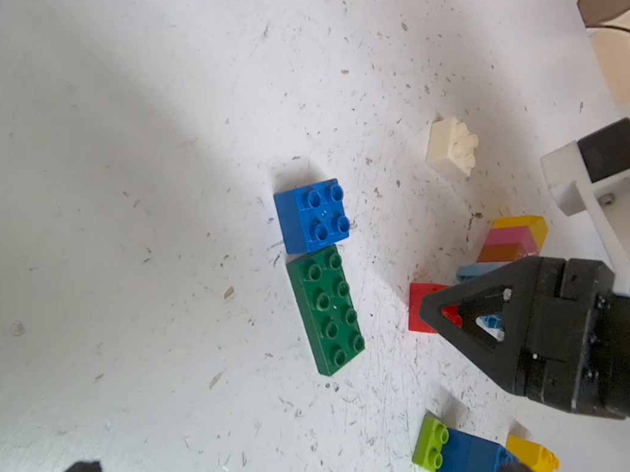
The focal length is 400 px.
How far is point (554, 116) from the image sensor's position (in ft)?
1.560

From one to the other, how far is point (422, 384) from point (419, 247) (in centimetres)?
9.2

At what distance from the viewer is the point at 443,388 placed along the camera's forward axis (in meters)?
0.303

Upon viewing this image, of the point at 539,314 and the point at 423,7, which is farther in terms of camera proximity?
the point at 423,7

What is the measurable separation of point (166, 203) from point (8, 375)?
8.4 centimetres

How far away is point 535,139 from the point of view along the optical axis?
0.436 meters

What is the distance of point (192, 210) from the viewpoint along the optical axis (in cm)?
18.6

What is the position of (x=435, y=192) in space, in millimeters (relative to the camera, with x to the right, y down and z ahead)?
(92, -30, 314)

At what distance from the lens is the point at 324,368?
22.3 cm

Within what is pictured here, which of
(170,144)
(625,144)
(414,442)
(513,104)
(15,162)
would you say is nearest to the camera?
(15,162)

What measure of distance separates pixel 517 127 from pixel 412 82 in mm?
169

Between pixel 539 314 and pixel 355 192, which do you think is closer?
pixel 539 314

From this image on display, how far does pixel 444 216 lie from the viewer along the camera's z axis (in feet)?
1.047

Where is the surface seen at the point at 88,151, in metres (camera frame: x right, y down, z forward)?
(-0.091, -0.032, 0.160)

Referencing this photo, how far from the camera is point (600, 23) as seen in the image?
578mm

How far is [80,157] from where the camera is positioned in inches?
6.22

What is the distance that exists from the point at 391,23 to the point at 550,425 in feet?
1.296

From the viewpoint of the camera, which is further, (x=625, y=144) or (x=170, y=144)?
(x=625, y=144)

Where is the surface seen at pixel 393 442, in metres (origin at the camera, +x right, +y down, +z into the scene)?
(0.052, 0.129, 0.264)

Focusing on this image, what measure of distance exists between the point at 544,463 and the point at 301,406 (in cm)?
25.1

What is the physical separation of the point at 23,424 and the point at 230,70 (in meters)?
0.169

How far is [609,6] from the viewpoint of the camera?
55.9 centimetres

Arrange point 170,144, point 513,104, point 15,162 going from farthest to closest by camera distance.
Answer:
1. point 513,104
2. point 170,144
3. point 15,162
